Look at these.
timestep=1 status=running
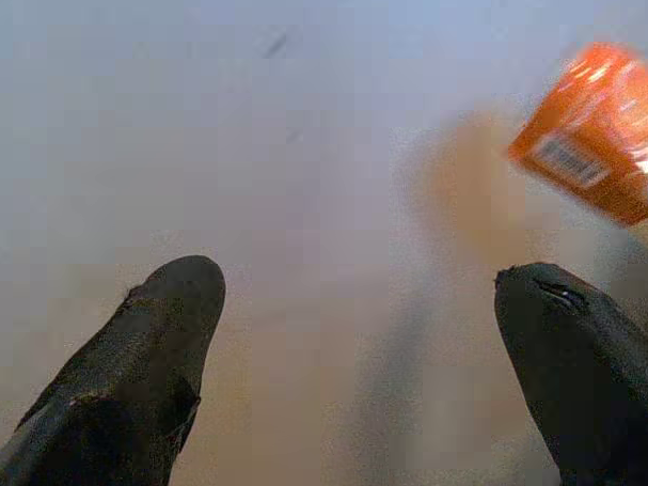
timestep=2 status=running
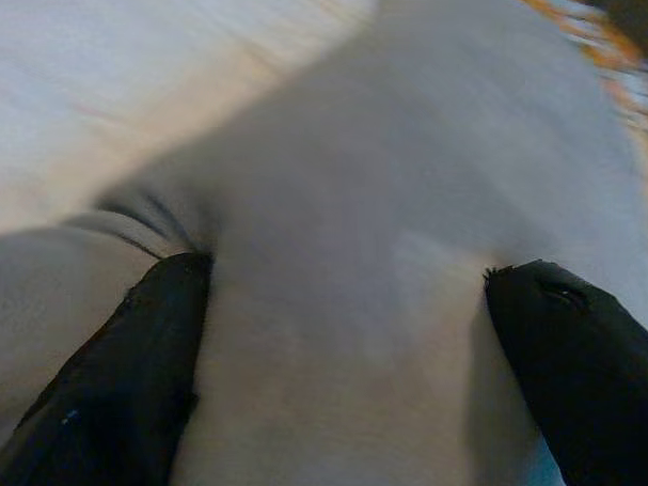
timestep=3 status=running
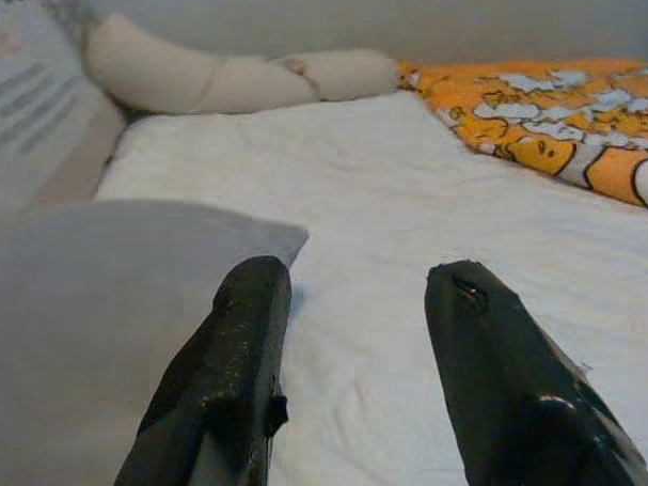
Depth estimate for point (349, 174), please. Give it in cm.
Maybe 69.0 cm.
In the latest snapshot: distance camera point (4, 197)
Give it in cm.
42.8 cm or so.
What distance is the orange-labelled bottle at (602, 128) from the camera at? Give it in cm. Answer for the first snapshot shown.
Depth: 17.8 cm.
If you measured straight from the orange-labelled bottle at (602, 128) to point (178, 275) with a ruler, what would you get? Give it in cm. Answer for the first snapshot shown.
It comes to 17.7 cm.
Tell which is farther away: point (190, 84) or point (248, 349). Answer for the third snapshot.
Point (190, 84) sits farther back.
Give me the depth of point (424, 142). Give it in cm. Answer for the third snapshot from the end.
25.3 cm, roughly.
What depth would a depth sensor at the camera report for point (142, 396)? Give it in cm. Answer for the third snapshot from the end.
Somewhere near 6.5 cm.
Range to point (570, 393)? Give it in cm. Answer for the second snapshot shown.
It's about 7.2 cm away.
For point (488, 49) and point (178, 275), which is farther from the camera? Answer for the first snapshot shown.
Probably point (488, 49).
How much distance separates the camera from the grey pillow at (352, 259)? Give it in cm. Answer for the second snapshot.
9.5 cm, roughly.
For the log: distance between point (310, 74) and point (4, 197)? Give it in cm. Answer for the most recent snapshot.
Close to 75.3 cm.
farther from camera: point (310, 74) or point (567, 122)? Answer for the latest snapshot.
I think point (310, 74).
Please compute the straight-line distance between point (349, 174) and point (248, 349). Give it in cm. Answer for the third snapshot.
Roughly 63.9 cm.
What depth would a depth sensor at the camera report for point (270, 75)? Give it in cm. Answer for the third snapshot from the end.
It's roughly 20.4 cm from the lens.
